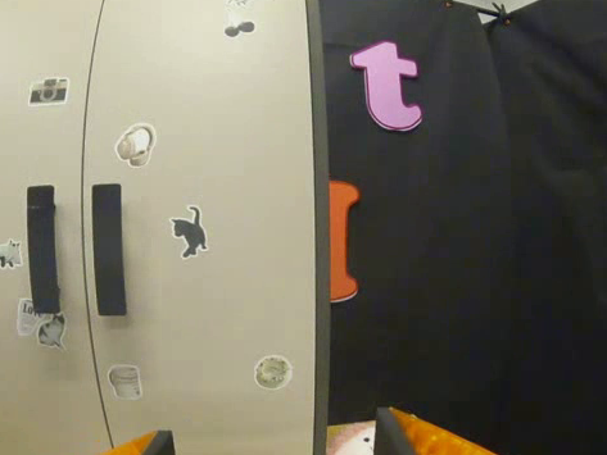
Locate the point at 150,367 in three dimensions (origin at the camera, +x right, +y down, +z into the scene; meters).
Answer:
(-0.176, 0.183, 0.426)

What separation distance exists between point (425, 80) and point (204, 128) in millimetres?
921

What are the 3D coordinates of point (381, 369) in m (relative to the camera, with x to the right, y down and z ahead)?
(0.227, 0.448, 1.076)

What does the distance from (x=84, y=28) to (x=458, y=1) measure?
1.209 metres

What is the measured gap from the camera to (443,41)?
1133mm

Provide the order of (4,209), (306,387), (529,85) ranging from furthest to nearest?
(529,85)
(306,387)
(4,209)

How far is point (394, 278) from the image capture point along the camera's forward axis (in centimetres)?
109.4

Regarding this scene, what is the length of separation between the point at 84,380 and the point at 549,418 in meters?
1.121

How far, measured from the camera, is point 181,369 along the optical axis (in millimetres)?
435

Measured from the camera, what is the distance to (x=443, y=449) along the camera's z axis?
113mm

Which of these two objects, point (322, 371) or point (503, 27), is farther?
point (503, 27)

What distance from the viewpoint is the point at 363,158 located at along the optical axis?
1079mm

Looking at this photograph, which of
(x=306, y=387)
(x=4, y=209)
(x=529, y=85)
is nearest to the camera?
(x=4, y=209)

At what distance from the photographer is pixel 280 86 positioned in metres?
0.458

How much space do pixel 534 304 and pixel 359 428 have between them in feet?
1.977

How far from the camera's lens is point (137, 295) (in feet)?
1.386

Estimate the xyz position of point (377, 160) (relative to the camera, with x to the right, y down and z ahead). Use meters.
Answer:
(0.203, -0.206, 1.089)

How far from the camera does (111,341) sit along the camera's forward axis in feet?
1.361

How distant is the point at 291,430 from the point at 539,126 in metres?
1.026

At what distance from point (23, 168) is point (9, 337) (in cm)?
22.5

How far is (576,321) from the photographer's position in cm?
85.9

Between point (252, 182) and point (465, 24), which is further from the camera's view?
point (465, 24)
